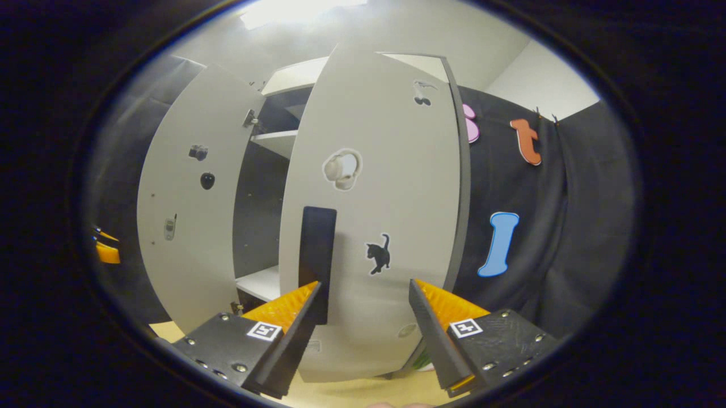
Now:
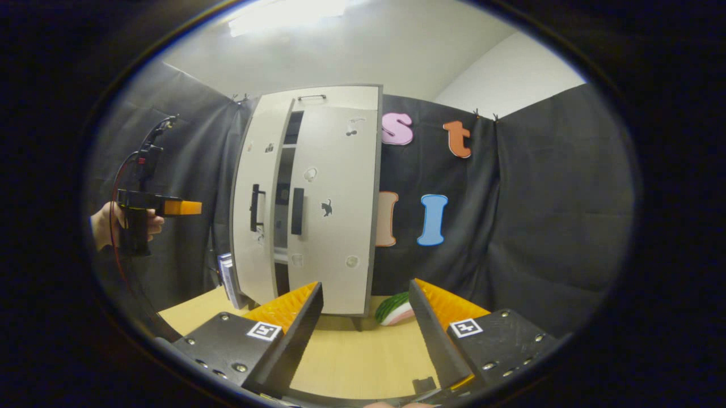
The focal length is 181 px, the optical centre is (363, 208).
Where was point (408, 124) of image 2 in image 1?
[472, 118]
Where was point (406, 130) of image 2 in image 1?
[471, 124]
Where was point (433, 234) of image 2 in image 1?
[497, 263]
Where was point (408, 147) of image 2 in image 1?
[475, 146]
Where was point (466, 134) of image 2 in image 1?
[534, 135]
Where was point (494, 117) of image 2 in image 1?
[554, 118]
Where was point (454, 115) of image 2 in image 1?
[518, 112]
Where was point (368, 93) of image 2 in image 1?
[430, 62]
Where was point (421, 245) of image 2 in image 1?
[481, 276]
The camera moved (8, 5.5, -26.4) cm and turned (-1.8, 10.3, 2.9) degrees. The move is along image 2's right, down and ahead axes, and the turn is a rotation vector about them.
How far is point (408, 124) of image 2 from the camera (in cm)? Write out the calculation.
In image 1: (472, 118)
Lens distortion: too large to triangulate
Estimated depth ≈ 91.7 cm
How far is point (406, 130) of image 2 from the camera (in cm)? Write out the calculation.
In image 1: (471, 124)
Lens distortion: too large to triangulate
Estimated depth ≈ 91.7 cm
